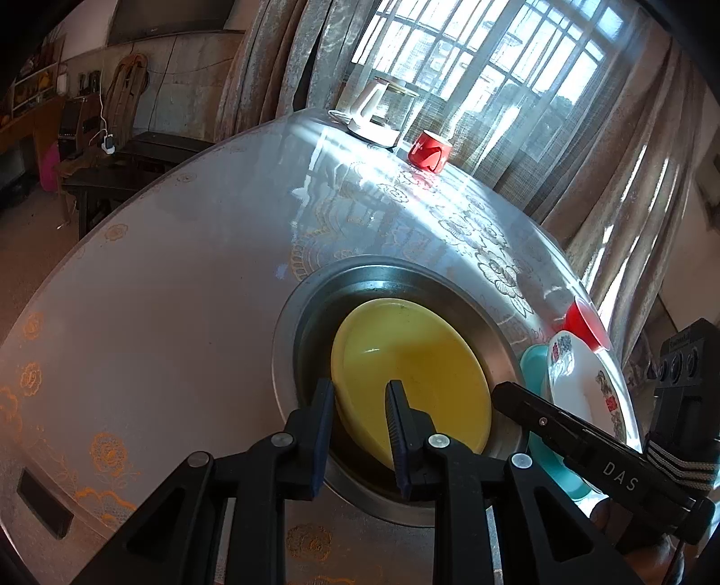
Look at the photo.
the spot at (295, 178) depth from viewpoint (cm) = 33
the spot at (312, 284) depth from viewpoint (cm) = 16
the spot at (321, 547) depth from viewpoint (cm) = 11
